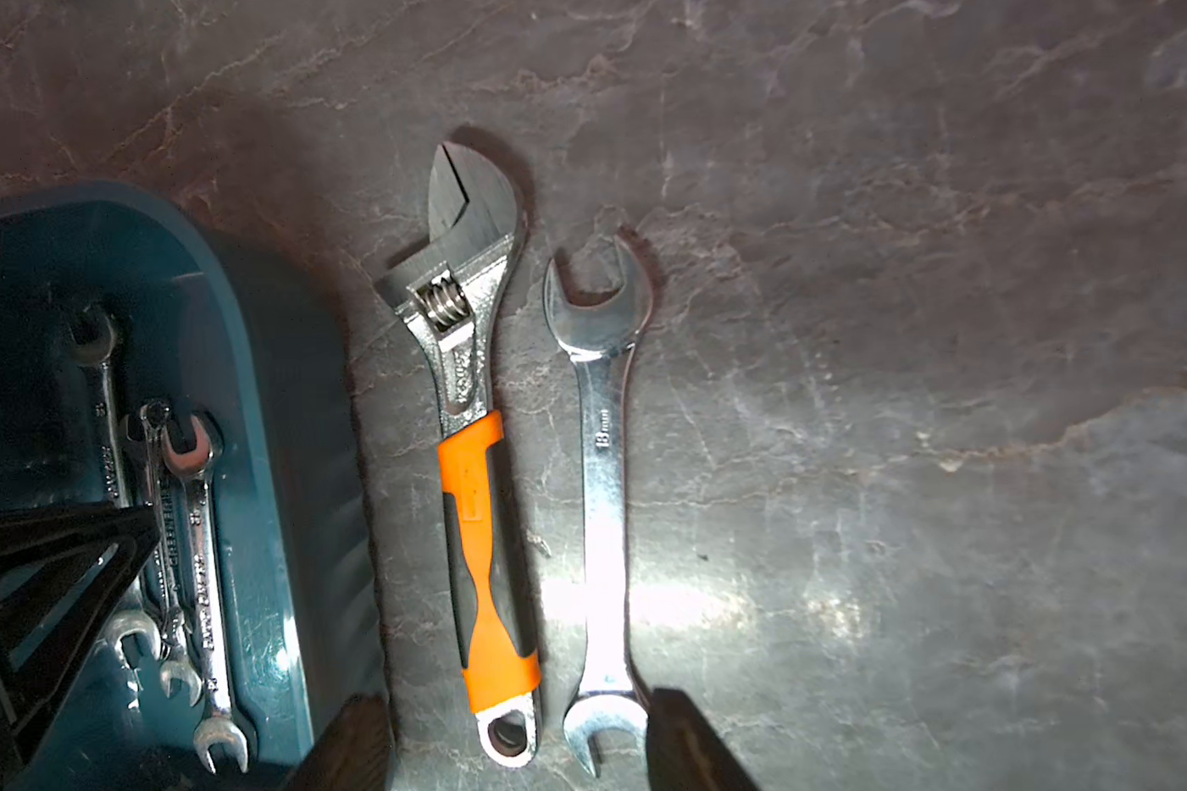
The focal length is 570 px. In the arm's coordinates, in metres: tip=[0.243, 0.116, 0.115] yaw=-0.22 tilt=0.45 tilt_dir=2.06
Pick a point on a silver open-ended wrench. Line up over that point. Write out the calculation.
Silver open-ended wrench: pixel (605, 503)
Where the gripper would land: (605, 527)
Error right in the picture ~ -0.001 m
Error up in the picture ~ 0.007 m
Picture right, in the arm's axes = (cos(yaw), sin(yaw)) = (cos(-0.22), sin(-0.22)) = (0.976, -0.218)
Picture up, in the arm's axes = (-sin(yaw), cos(yaw)) = (0.218, 0.976)
Move = error right * picture right + error up * picture up = -0.001 * (0.976, -0.218) + 0.007 * (0.218, 0.976) = (0.001, 0.007) m
New position = tip + move = (0.243, 0.116) + (0.001, 0.007) = (0.244, 0.123) m
Distance to move = sqrt(0.001**2 + 0.007**2) = 0.007 m
Lined up before the move (within 0.02 m)? 0.007 < 0.02, so yes
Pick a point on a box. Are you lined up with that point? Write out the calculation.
Box: pixel (270, 397)
Where the gripper would land: (605, 527)
Error right in the picture ~ -0.084 m
Error up in the picture ~ 0.044 m
Picture right, in the arm's axes = (cos(yaw), sin(yaw)) = (cos(-0.22), sin(-0.22)) = (0.976, -0.218)
Picture up, in the arm's axes = (-sin(yaw), cos(yaw)) = (0.218, 0.976)
Move = error right * picture right + error up * picture up = -0.084 * (0.976, -0.218) + 0.044 * (0.218, 0.976) = (-0.072, 0.061) m
New position = tip + move = (0.243, 0.116) + (-0.072, 0.061) = (0.171, 0.177) m
Distance to move = sqrt((-0.072)**2 + 0.061**2) = 0.094 m
Lined up (within 0.02 m)? 0.094 >= 0.02, so no
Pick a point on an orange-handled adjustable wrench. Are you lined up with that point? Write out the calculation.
Orange-handled adjustable wrench: pixel (479, 522)
Where the gripper would land: (605, 527)
Error right in the picture ~ -0.041 m
Error up in the picture ~ 0.001 m
Picture right, in the arm's axes = (cos(yaw), sin(yaw)) = (cos(-0.22), sin(-0.22)) = (0.976, -0.218)
Picture up, in the arm's axes = (-sin(yaw), cos(yaw)) = (0.218, 0.976)
Move = error right * picture right + error up * picture up = -0.041 * (0.976, -0.218) + 0.001 * (0.218, 0.976) = (-0.040, 0.010) m
New position = tip + move = (0.243, 0.116) + (-0.040, 0.010) = (0.203, 0.126) m
Distance to move = sqrt((-0.040)**2 + 0.010**2) = 0.041 m
Lined up (within 0.02 m)? 0.041 >= 0.02, so no
